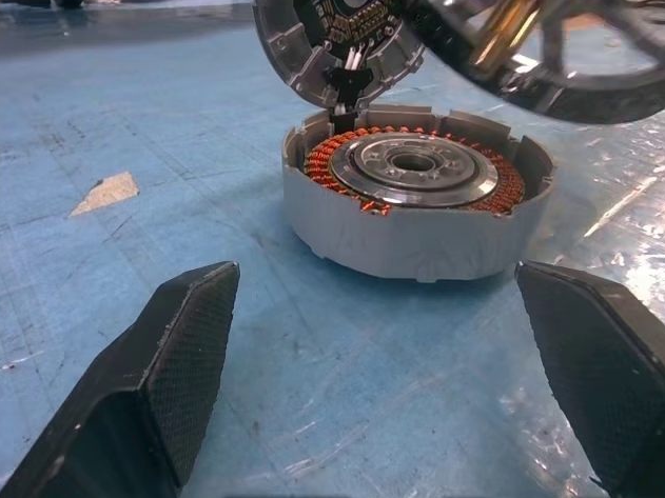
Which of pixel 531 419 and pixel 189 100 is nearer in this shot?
pixel 531 419

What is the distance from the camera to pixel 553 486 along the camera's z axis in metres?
0.09

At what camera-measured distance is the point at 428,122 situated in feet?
0.61

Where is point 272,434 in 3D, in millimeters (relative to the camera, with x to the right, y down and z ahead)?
(-14, 43, 96)

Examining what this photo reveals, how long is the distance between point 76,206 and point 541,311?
0.17 meters

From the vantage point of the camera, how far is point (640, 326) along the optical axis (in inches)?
2.59

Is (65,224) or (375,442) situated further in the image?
(65,224)

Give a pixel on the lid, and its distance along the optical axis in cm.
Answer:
(334,44), 17.0 cm

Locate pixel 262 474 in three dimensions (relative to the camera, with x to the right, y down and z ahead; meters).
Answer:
(-0.015, 0.049, 0.089)

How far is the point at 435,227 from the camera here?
11.4cm

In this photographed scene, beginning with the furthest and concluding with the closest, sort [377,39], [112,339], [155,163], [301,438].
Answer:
[155,163] > [377,39] > [112,339] > [301,438]

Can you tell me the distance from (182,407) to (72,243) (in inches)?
4.38

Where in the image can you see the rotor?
(545,55)

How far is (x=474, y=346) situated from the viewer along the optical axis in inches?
4.69

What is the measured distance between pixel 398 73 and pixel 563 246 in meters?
0.11

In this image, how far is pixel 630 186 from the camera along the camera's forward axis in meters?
0.20

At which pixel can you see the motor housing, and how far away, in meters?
[418, 213], 0.112 meters

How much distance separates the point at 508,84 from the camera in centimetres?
12.5

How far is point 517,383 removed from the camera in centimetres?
10.9

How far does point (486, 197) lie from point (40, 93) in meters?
0.30
